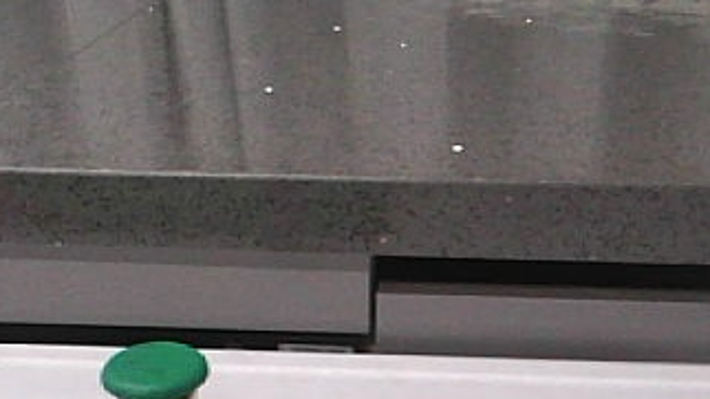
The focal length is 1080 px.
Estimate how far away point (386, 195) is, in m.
0.512
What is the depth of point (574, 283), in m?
0.544
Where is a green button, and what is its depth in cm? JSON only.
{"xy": [155, 373], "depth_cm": 38.6}
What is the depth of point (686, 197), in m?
0.498
